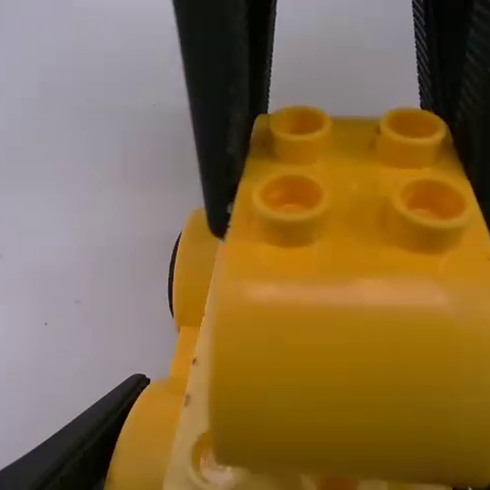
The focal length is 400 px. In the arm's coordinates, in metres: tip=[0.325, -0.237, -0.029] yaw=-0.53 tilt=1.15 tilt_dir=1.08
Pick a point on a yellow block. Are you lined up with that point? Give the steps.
Yellow block: at (363, 341)
Going straight down, the gripper lands at: (278, 393)
Gap right in the image: about 0.014 m
Gap up in the image: about -0.015 m, after correcting for the viewing angle (in raw pixels, the point is above the landing spot)
Image right, in the arm's axes = (cos(yaw), sin(yaw)) = (cos(-0.53), sin(-0.53)) = (0.863, -0.506)
Image up, in the arm's axes = (-sin(yaw), cos(yaw)) = (0.506, 0.863)
Move = gap right * image right + gap up * image up = 0.014 * (0.863, -0.506) + (-0.015) * (0.506, 0.863) = (0.004, -0.020) m
Target = tip + move = (0.325, -0.237) + (0.004, -0.020) = (0.329, -0.257) m
Distance to move = sqrt(0.004^2 + (-0.020)^2) = 0.02040 m
Lined up (within 0.02 m)? 0.02040 >= 0.02, so no
